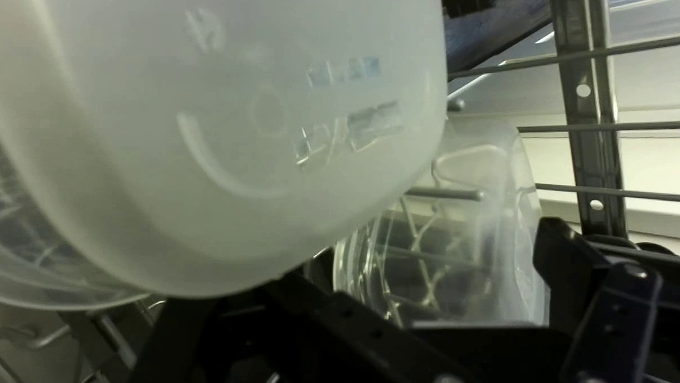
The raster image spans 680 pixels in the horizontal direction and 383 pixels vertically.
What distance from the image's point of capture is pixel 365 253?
191 millimetres

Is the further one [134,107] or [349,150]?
[349,150]

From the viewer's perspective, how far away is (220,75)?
0.273ft

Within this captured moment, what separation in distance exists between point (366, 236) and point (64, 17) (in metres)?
0.146

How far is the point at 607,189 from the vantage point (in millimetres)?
257

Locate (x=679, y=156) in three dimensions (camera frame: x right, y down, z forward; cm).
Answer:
(30.9, -3.2, 37.0)

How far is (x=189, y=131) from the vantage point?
0.261 feet

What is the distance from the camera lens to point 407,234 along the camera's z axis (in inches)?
7.55

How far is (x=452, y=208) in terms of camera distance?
0.190 metres

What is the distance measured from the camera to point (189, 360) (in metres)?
0.084

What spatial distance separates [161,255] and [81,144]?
2.5cm

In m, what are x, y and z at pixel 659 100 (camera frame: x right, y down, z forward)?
(0.364, -0.104, 0.465)

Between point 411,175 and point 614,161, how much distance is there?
19.3 cm

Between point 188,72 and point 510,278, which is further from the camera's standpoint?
point 510,278

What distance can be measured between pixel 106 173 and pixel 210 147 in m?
0.018

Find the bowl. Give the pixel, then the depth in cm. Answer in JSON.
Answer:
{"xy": [460, 242], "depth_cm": 18.4}

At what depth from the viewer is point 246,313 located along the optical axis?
0.367ft

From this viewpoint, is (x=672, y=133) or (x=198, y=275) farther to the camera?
(x=672, y=133)

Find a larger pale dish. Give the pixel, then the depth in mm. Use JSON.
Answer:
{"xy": [240, 134], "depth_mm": 86}
